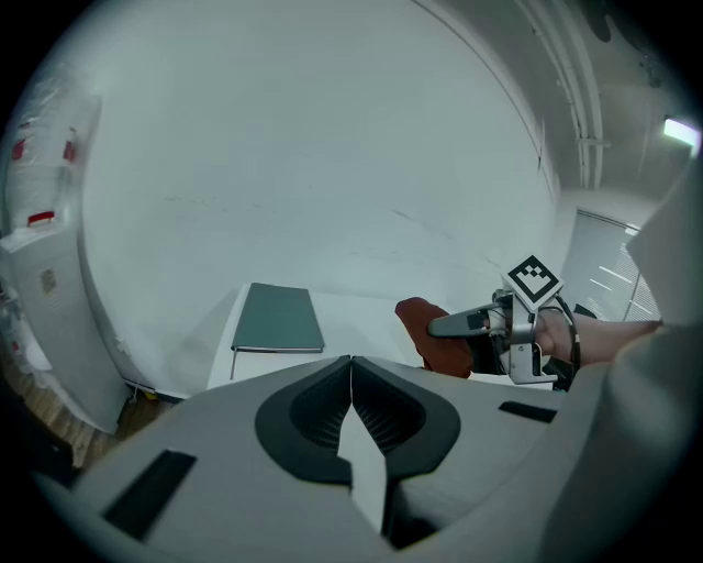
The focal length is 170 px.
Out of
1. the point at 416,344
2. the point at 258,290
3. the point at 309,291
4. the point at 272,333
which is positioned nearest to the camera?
the point at 416,344

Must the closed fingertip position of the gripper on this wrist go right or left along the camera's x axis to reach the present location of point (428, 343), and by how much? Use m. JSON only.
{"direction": "right", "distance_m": 0.105}

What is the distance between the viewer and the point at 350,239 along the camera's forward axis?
52.4cm

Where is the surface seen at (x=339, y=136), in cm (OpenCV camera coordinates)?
(-3.8, -41.5, 39.0)

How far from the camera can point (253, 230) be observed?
1.342ft

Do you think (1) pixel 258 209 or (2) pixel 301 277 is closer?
(1) pixel 258 209

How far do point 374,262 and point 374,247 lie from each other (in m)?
0.052

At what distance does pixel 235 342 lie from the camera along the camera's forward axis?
0.774 ft

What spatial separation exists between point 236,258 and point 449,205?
2.682ft

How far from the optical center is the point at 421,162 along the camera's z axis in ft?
1.646

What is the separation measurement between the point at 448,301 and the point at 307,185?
89.0cm

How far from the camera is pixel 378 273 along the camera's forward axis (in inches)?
24.11

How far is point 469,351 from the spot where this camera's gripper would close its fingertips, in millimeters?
198

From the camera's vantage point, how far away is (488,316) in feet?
0.603

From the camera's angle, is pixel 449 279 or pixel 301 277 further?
pixel 449 279

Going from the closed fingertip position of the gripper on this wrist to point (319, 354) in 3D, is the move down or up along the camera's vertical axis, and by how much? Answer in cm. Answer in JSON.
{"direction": "down", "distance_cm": 8.7}

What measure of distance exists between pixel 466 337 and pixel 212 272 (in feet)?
2.016

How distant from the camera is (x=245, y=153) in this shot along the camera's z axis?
32.5 cm

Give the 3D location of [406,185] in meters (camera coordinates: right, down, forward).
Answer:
(0.189, -0.334, 0.519)

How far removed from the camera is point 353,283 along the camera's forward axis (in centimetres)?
58.8

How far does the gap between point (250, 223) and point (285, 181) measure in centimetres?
14.7

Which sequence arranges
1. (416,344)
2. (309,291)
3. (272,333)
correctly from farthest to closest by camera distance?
(309,291)
(272,333)
(416,344)

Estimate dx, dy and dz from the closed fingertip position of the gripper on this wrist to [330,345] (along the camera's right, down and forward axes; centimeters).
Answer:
(-5.6, 8.2, 21.9)

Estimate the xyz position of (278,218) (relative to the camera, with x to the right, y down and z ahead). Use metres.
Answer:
(-0.207, -0.174, 0.423)

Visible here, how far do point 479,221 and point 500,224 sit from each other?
0.932 ft

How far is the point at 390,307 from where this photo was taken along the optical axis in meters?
0.601

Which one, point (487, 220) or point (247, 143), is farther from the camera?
point (487, 220)
